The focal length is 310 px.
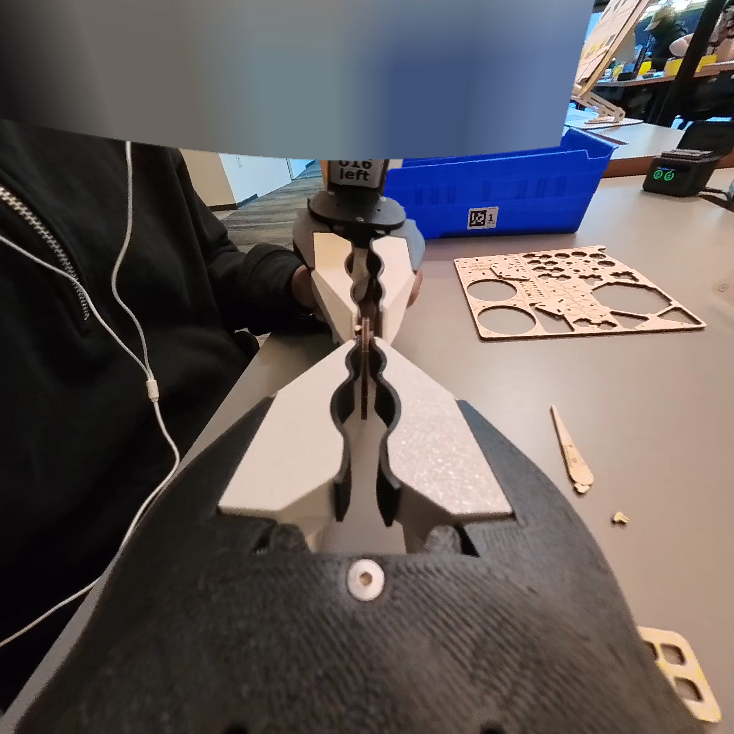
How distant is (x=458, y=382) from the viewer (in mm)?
252

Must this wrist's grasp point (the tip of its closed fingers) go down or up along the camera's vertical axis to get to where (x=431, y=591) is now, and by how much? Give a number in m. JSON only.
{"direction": "down", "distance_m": 0.050}

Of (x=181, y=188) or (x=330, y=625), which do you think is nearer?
(x=330, y=625)

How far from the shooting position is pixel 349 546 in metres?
0.168

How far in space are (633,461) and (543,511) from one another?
6.89 inches

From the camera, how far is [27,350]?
16.3cm

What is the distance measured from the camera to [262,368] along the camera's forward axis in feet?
0.967

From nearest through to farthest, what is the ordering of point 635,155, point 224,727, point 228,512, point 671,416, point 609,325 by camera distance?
point 224,727 → point 228,512 → point 671,416 → point 609,325 → point 635,155

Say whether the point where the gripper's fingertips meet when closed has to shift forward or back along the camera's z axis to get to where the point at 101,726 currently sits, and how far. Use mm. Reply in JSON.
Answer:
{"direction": "back", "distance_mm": 116}

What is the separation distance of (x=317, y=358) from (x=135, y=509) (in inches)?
6.91

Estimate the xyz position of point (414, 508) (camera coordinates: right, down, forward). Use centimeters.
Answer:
(1.1, 3.2, 6.9)

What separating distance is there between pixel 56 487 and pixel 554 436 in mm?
298

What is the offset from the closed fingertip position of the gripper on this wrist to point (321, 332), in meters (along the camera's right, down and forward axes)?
(-0.050, -0.024, 0.182)

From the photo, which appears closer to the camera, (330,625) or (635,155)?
(330,625)

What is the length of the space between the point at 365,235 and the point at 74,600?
28.8cm

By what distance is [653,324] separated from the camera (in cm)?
27.1

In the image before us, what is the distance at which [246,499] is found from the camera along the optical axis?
0.066m

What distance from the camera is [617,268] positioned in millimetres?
348

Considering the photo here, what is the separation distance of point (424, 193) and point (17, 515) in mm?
505

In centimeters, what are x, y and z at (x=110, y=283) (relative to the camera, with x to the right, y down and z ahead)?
(-18.0, -5.8, 21.6)

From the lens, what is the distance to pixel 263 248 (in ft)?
1.152

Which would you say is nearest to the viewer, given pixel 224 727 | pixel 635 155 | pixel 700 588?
pixel 224 727

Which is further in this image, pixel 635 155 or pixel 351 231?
pixel 635 155

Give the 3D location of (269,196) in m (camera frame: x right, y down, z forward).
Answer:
(-1.333, -2.324, 4.202)

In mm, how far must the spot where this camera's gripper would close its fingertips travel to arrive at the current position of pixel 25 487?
190

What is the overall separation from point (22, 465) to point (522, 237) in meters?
0.560

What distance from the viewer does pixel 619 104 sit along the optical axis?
328.9 cm
